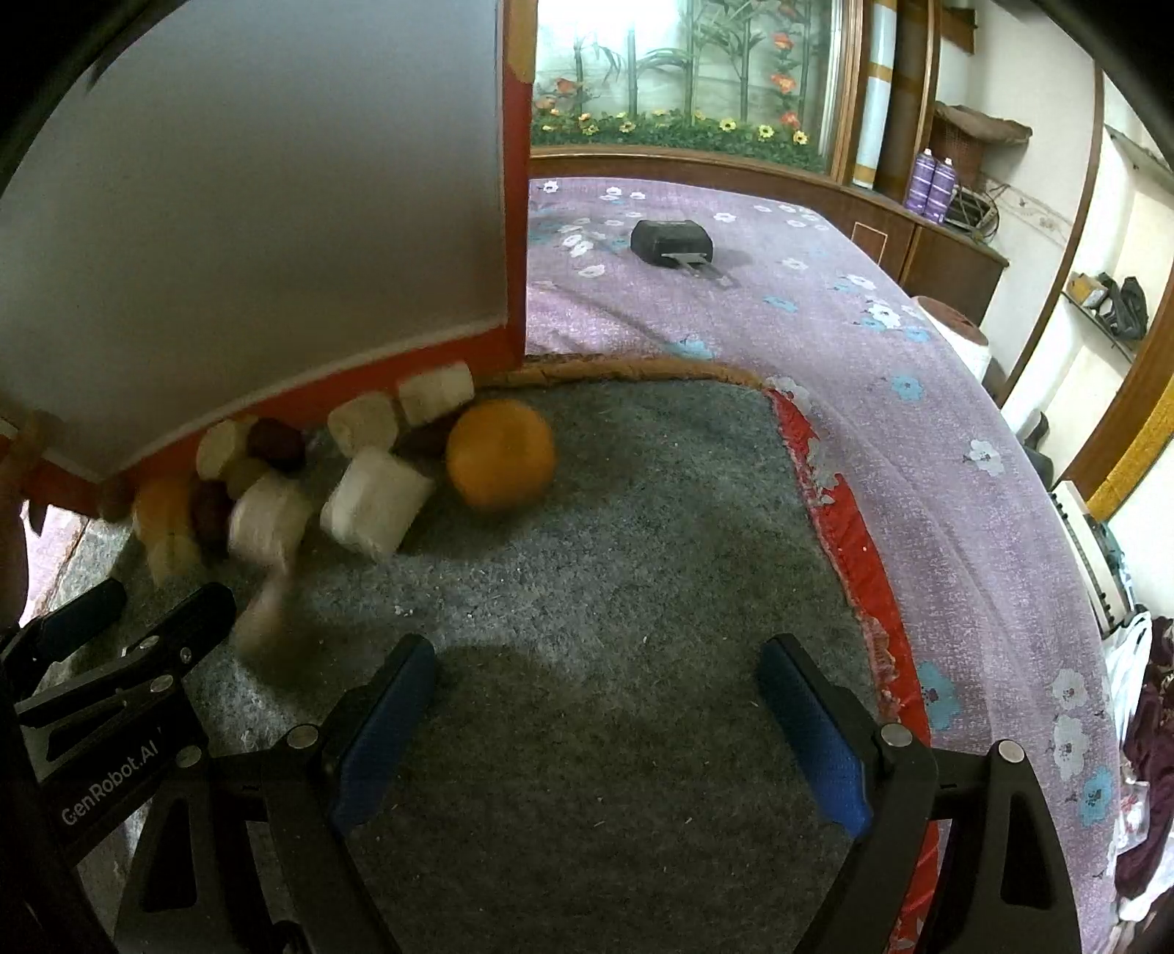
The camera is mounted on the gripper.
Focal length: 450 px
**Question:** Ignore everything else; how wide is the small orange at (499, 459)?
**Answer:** Somewhere near 3.3 centimetres.

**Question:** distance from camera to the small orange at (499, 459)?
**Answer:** The small orange at (499, 459) sits about 12.7 centimetres away.

